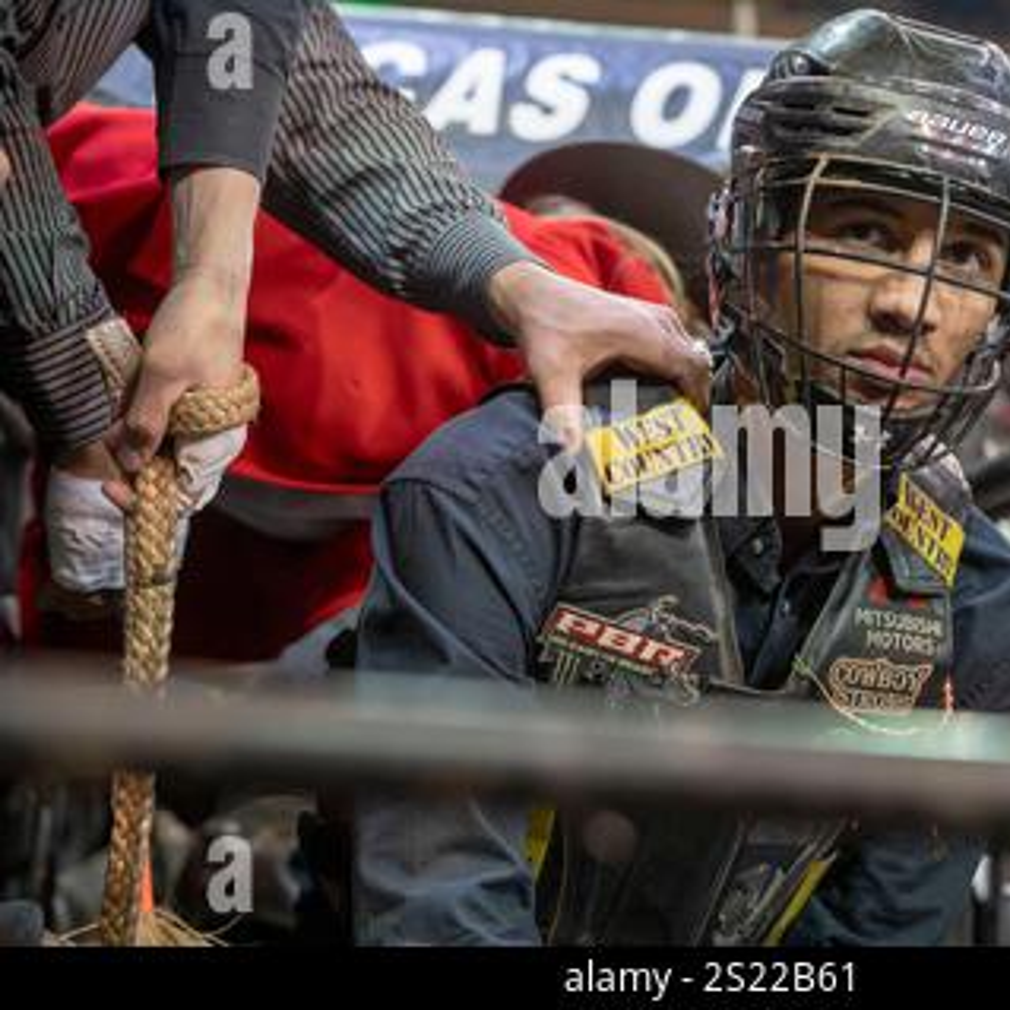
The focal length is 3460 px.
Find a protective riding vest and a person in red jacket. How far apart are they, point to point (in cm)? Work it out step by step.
Protective riding vest: at (694, 656), depth ≈ 293.5 cm
Person in red jacket: at (311, 400), depth ≈ 353.1 cm
Difference across the image ≈ 45.9 cm
Depth difference = 353.1 - 293.5 = 59.6 cm
Distance = √(difference across the image² + depth difference²) = √(45.9² + 59.6²) = 75.2 cm
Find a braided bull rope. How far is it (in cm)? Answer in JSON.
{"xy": [156, 641], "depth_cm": 282.9}
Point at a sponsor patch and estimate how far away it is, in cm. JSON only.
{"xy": [625, 650], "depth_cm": 290.1}
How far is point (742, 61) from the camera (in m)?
5.095
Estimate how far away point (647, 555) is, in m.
2.909
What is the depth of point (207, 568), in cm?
365.0
